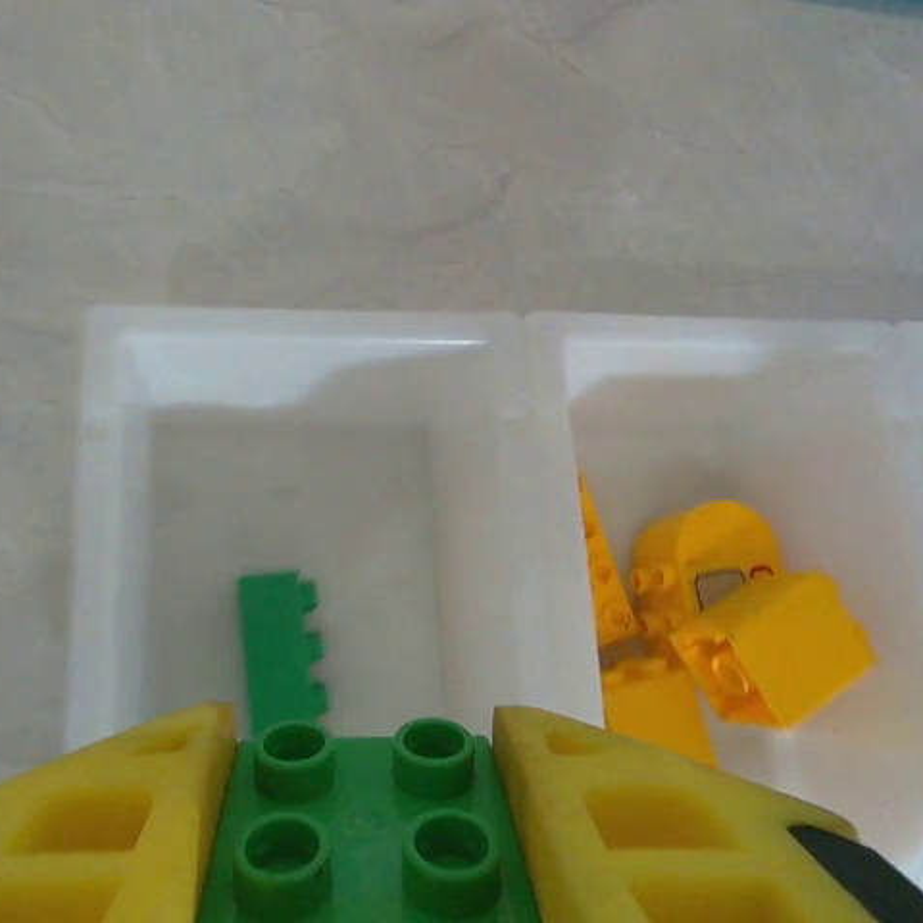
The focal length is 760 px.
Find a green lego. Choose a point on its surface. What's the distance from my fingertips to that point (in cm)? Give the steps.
Where the fingertips would meet: at (366, 749), depth ≈ 9.3 cm
Green lego: at (325, 845), depth ≈ 6.7 cm
Forward = object depth - fingertip depth = 6.7 - 9.3 = -2.6 cm
Right of the fingertips ≈ -0.4 cm
Down from the fingertips ≈ -0.1 cm
Straight-line distance = sqrt(forward^2 + right^2 + down^2) = sqrt((-2.6)^2 + (-0.4)^2 + (-0.1)^2) = 2.6 cm
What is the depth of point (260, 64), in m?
0.315
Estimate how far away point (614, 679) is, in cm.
24.3
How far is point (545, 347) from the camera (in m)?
0.213
